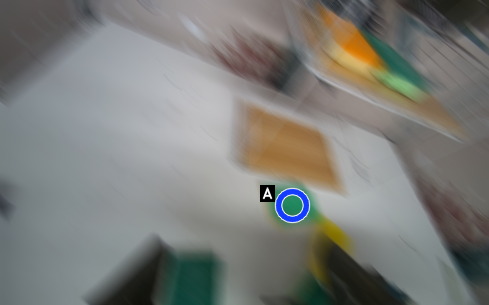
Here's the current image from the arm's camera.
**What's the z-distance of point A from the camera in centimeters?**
36.4

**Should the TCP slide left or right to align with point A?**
right

